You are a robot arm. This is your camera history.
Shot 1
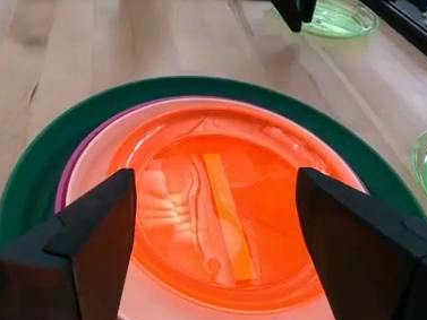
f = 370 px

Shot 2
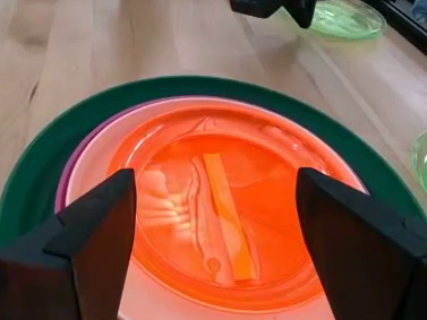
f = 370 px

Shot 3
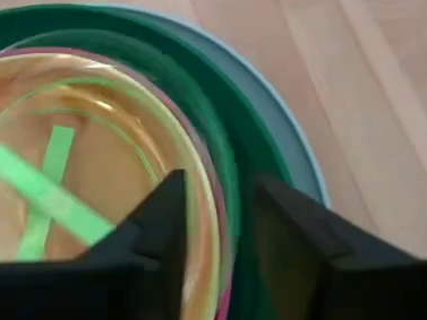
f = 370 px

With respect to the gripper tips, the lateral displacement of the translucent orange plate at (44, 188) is 7.5 cm to the left.
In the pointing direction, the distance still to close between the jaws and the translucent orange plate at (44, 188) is 5.7 cm.
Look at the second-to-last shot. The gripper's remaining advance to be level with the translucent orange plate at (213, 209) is 10.8 cm.
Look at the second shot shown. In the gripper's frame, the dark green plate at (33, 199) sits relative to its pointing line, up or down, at 5.4 cm down.
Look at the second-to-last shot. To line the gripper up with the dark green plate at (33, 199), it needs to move 9.5 cm to the left.
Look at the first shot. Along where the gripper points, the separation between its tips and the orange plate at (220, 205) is 11.1 cm.
